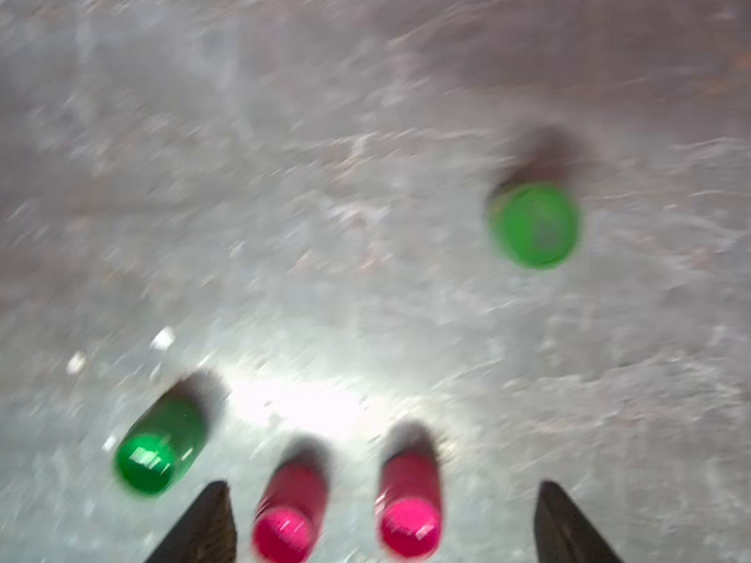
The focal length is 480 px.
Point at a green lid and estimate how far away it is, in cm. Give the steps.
Pixel: (535, 223)
Edge pixels: (516, 186), (558, 264)
Span in pixels = sqrt((558 - 516)^2 + (264 - 186)^2) = 89 px
Real span ≈ 3.4 cm
Depth = focal length * real span / span in pixels = 480 * 3.4 / 89 = 18.3 cm
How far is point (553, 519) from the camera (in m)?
0.086
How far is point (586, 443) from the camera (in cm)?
24.1
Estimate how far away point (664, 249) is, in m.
0.225
